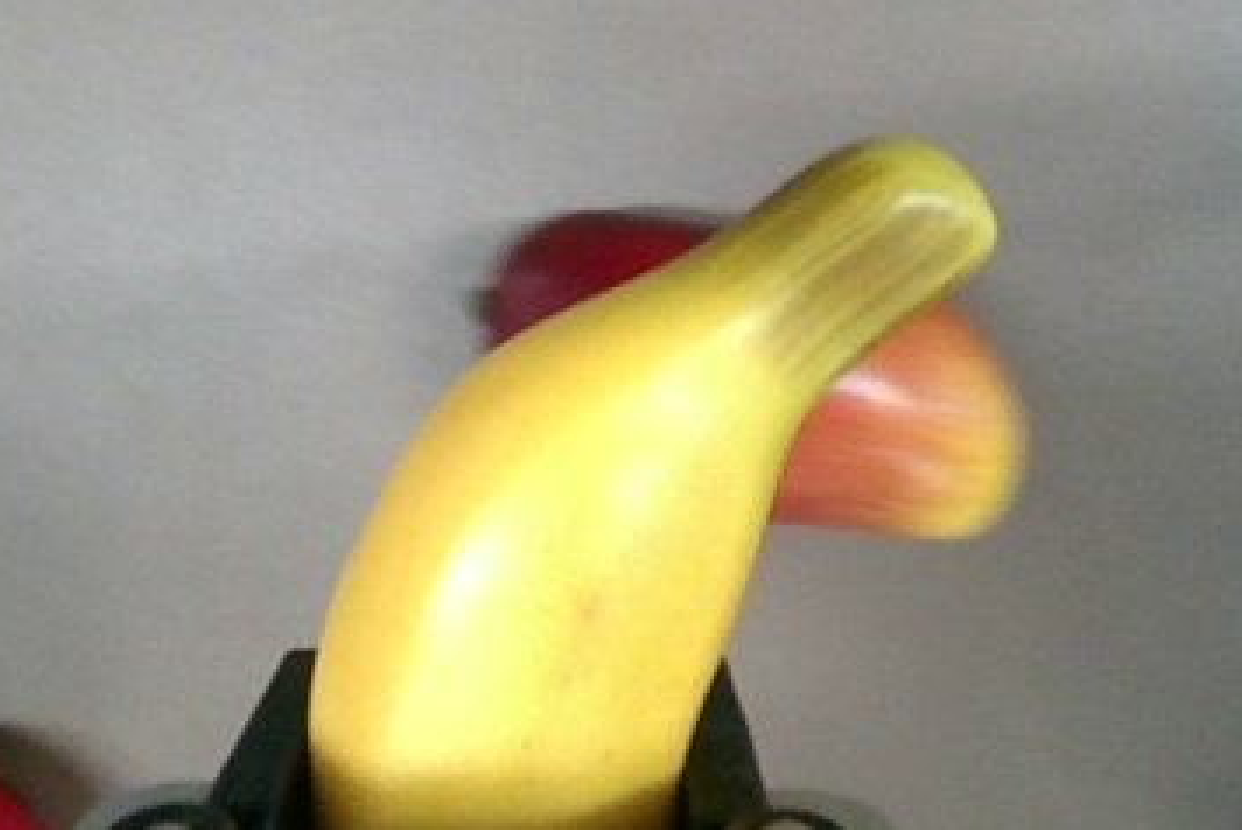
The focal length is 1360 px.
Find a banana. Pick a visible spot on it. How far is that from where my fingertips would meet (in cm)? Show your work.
Where the fingertips would meet: pixel (503, 773), depth ≈ 16.4 cm
Banana: pixel (533, 611), depth ≈ 12.3 cm
Ahead = object depth - fingertip depth = 12.3 - 16.4 = -4.1 cm
Right of the fingertips ≈ 0.5 cm
Down from the fingertips ≈ -3.0 cm
Distance = sqrt(ahead^2 + right^2 + down^2) = sqrt((-4.1)^2 + 0.5^2 + (-3.0)^2) = 5.1 cm
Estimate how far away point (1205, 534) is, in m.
0.328
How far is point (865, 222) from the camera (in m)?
0.132
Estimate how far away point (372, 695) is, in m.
0.127
